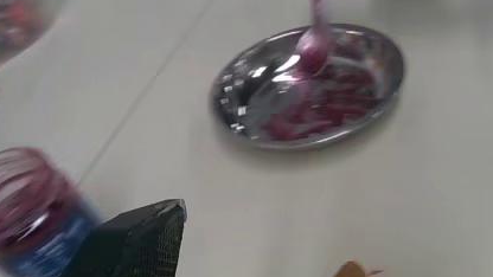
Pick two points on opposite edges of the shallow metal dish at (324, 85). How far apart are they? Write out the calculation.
Actual span ~ 13.3 cm
Opposite edges: (213, 96), (402, 79)
Span in pixels = sqrt((402 - 213)**2 + (96 - 79)**2) = 190 px
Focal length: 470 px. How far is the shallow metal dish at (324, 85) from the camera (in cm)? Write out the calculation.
Distance from the camera = focal length * actual span / span in pixels = 470 * 13.3 / 190 = 32.9 cm
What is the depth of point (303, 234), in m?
0.27
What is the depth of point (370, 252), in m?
0.25
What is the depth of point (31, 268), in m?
0.24
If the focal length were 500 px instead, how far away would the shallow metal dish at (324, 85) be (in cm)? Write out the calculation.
Distance from the camera = focal length * actual span / span in pixels = 500 * 13.3 / 190 = 35.0 cm
